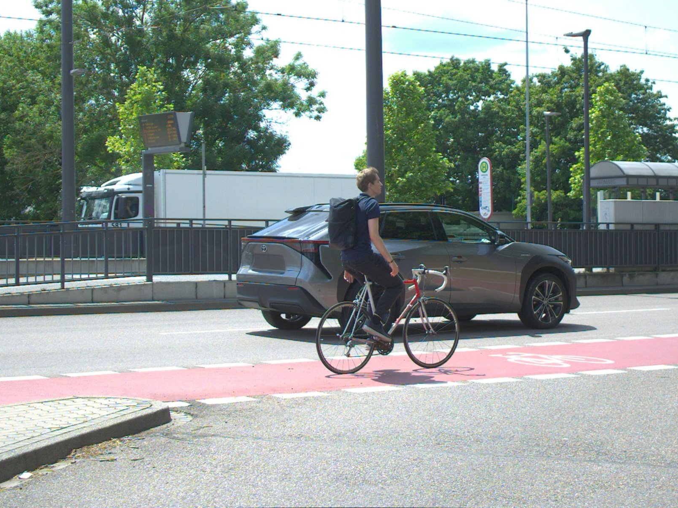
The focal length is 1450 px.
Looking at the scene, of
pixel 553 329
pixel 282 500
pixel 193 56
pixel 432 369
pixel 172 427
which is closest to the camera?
pixel 282 500

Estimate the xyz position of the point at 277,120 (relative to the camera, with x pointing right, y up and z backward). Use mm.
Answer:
(-2993, 6455, -70684)

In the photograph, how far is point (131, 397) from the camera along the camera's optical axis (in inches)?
466

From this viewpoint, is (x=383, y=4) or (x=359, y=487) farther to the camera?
(x=383, y=4)

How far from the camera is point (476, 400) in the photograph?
1201 centimetres

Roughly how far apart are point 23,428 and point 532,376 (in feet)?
18.3

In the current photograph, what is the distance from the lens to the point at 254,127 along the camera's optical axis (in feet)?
232

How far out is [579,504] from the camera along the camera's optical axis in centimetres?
779

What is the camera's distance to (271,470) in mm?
8785

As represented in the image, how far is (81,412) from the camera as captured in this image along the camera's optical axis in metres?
10.3

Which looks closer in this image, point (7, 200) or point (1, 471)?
point (1, 471)

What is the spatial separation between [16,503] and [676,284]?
73.3 feet

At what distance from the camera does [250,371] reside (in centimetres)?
1383

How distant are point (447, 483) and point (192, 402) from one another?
3.70m

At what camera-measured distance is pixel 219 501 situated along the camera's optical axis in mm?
7881

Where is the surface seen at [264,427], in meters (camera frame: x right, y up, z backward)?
(-0.53, -1.24, -10.38)

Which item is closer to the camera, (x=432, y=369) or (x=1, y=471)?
(x=1, y=471)

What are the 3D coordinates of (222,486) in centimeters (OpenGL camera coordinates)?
(-66, -131, -823)

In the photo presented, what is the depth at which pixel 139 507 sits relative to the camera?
24.7 feet

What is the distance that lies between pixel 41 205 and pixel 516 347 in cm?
6280

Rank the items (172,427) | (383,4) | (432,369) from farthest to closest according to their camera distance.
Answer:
(383,4), (432,369), (172,427)

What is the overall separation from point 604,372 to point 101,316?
8713 millimetres

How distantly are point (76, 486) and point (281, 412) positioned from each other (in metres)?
3.16
